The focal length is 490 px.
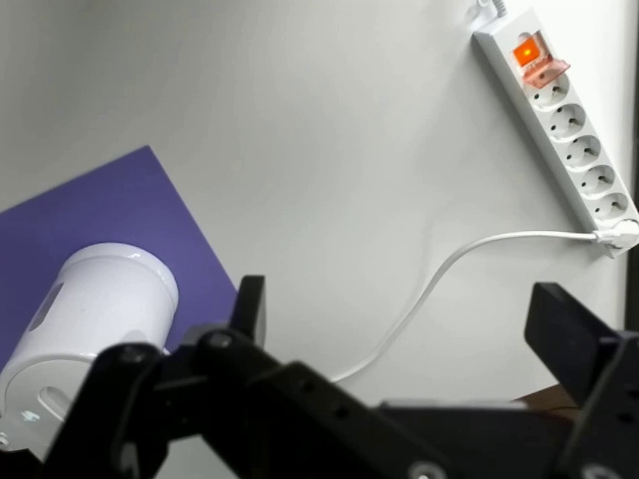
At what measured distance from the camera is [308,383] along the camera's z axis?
93mm

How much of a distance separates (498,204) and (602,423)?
539 mm

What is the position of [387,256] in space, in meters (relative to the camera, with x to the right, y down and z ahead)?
(0.084, 0.021, 0.605)

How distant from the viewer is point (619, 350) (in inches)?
4.62

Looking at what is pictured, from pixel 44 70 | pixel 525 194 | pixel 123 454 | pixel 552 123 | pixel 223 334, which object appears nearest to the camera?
pixel 123 454

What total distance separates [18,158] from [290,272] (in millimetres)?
317

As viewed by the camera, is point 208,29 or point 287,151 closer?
point 208,29

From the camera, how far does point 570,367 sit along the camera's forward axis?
137mm

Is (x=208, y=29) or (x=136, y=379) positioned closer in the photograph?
(x=136, y=379)

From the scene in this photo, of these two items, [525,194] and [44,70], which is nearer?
[44,70]

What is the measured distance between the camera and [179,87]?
484 millimetres

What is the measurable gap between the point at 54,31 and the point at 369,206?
36.3cm

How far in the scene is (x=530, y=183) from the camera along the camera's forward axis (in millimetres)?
583

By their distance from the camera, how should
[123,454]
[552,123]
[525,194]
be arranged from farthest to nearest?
[525,194] → [552,123] → [123,454]

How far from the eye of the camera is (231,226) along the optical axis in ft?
1.837

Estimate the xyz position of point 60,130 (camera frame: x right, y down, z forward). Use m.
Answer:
(-0.260, -0.110, 0.486)

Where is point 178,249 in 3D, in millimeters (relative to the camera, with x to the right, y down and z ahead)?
(-165, 12, 564)

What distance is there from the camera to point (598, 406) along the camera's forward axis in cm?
8.9

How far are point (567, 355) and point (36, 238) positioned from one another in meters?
0.547

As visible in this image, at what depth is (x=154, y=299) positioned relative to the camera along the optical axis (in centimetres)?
51.5

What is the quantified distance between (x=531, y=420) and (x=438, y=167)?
1.607 feet

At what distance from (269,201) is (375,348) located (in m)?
0.259

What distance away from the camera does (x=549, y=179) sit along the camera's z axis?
58.4 centimetres
